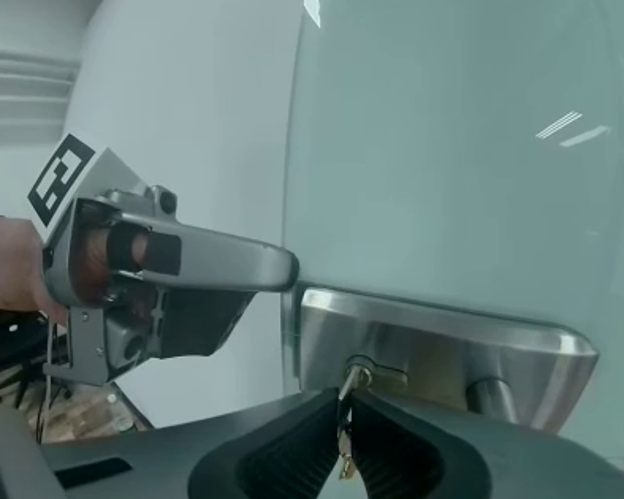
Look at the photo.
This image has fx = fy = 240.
Work out how far point [479, 371] is from the camera's viewpoint. (Unit: inches) Round it. Tell me briefly.
Answer:
The depth is 4 inches.
Is the steel lock plate located at [466, 336] out past 3 inches from the camera? Yes or no?
Answer:
yes
From where this photo was taken, how far away is the lock cylinder located at [371, 371] (inches)? Round it. Tell me briefly.
Answer:
Around 5 inches.
please estimate depth for point [422, 298]
(Unit: inches) Round it. Tell me briefly.
Answer:
Maybe 5 inches.
Does the camera see point [333, 363] from a shorter distance than point [526, 122]? Yes or no?
Answer:
no
How far does point [528, 377] lie from the point of view of this shot (inches)? Round it. Tell me briefly.
Answer:
Depth: 3 inches.
